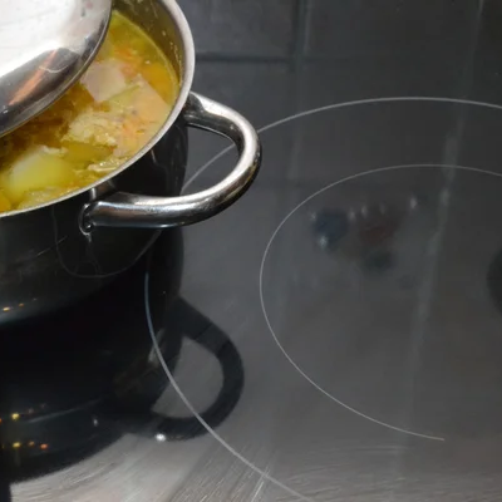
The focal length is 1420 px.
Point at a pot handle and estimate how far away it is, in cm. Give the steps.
Pixel: (192, 201)
Endpoints: (85, 231), (255, 129)
Apparent span = sqrt((255 - 85)^2 + (231 - 129)^2) = 198 px
Real span ≈ 8.8 cm
Distance from the camera = focal length * real span / apparent span = 1420 * 8.8 / 198 = 63.1 cm
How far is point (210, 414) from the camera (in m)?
0.650
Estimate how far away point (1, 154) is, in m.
0.684
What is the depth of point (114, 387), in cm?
66.1
